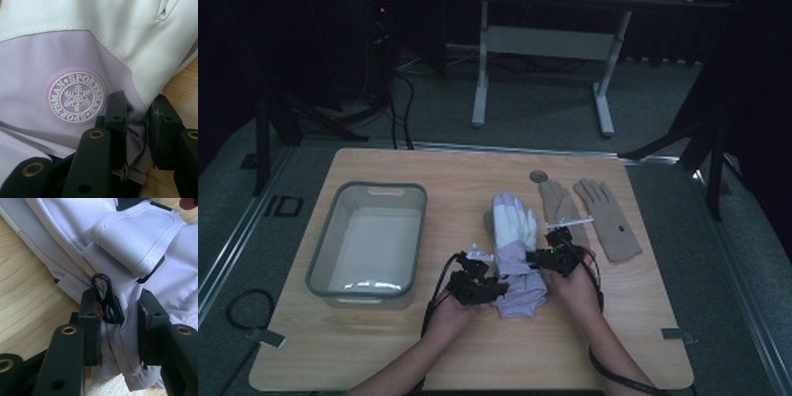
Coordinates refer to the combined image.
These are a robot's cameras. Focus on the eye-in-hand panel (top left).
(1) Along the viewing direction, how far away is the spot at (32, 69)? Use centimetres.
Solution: 8.8 centimetres
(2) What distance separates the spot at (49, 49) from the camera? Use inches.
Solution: 3.3 inches
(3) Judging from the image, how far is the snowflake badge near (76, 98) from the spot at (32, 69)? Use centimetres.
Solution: 2.4 centimetres
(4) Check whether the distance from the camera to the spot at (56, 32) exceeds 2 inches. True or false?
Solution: true
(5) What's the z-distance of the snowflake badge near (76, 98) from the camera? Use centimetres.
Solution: 9.0 centimetres
